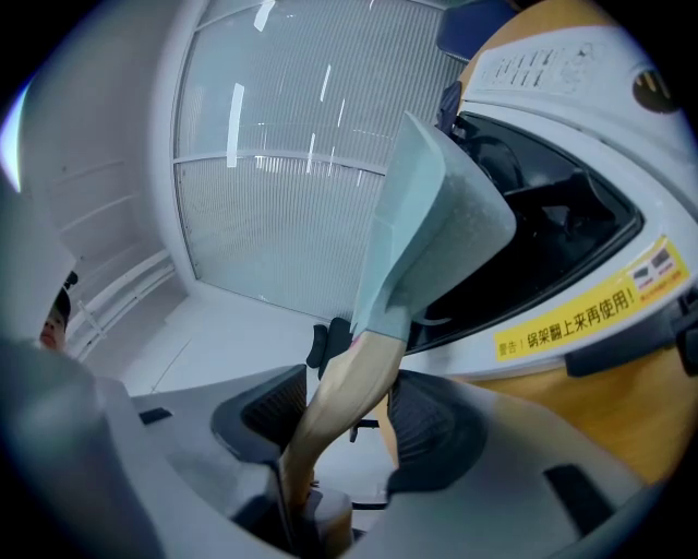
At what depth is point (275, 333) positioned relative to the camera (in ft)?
3.84

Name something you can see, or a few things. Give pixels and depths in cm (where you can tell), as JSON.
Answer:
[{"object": "handle", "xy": [347, 393], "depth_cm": 8.0}, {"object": "stove", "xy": [567, 142]}, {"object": "pan", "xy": [436, 229]}]

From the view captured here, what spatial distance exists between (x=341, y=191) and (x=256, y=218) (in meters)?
0.53

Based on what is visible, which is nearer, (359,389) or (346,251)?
(359,389)

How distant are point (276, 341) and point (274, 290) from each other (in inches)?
15.02

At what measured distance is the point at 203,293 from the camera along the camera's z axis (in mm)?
1233

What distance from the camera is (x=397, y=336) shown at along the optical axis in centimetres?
8.9

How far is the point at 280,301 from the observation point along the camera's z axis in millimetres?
1235

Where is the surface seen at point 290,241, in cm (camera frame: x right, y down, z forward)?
(-35.2, -22.8, 93.6)

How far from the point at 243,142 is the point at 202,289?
131.7 cm

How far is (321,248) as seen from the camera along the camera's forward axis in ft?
3.08

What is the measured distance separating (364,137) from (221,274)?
1.39m

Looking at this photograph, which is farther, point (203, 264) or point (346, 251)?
point (203, 264)

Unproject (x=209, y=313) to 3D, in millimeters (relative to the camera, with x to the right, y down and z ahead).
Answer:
(-1202, 290, 1153)

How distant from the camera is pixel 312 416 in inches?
3.05

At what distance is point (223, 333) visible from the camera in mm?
1098

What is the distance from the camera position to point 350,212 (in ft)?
2.64

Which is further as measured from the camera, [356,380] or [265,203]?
[265,203]
